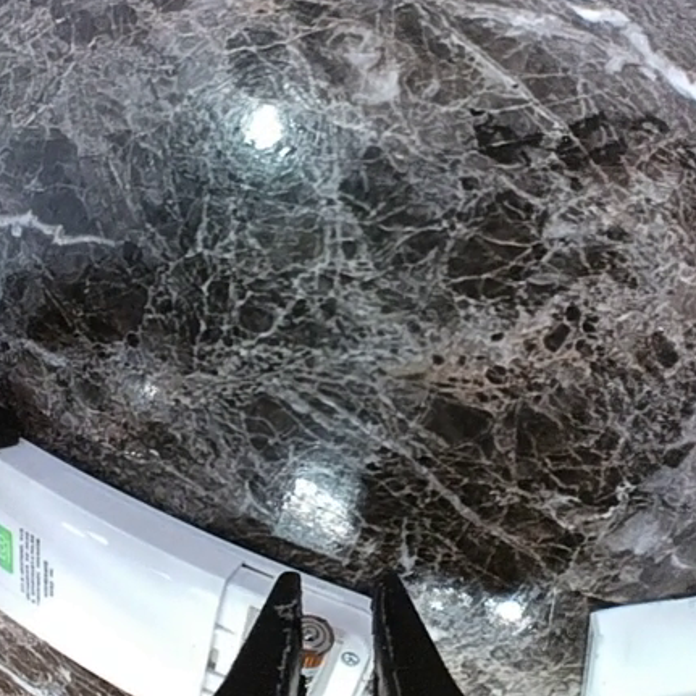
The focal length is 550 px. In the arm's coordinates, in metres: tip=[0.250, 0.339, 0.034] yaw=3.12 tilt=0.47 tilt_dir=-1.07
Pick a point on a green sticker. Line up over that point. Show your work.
Green sticker: pixel (4, 538)
Where the gripper would land: (363, 543)
Offset right in the image ≈ -0.094 m
Offset up in the image ≈ -0.010 m
Image right, in the arm's axes = (cos(yaw), sin(yaw)) = (cos(3.12), sin(3.12)) = (-1.000, 0.022)
Image up, in the arm's axes = (-sin(yaw), cos(yaw)) = (-0.022, -1.000)
Move = offset right × image right + offset up × image up = -0.094 × (-1.000, 0.022) + (-0.010) × (-0.022, -1.000) = (0.094, 0.008) m
New position = tip + move = (0.250, 0.339) + (0.094, 0.008) = (0.344, 0.347) m
Length of the move = √(0.094² + 0.008²) = 0.094 m
Lined up to begin with (within 0.02 m)? 0.094 ≥ 0.02, so no
